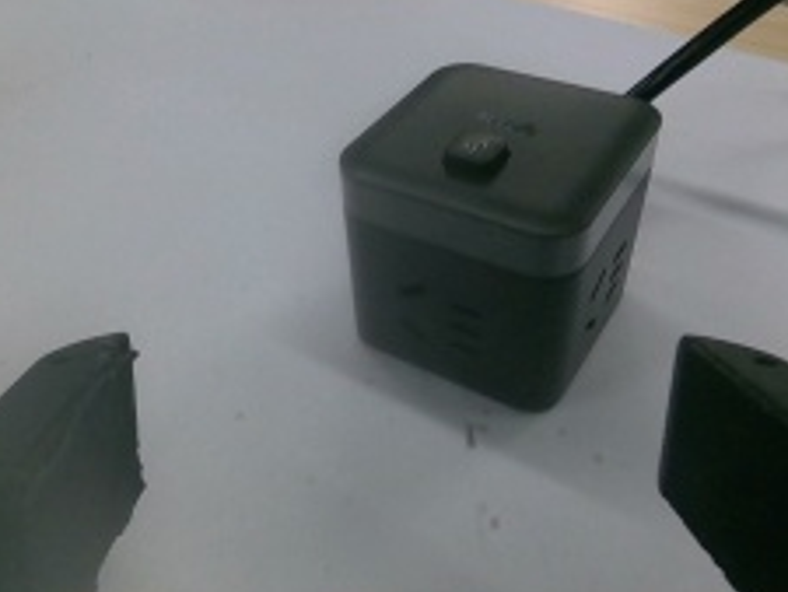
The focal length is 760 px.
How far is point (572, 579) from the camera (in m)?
0.156
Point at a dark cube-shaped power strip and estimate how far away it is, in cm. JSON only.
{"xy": [499, 229], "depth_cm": 15.5}
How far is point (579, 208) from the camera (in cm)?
15.3
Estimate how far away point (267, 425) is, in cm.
19.3
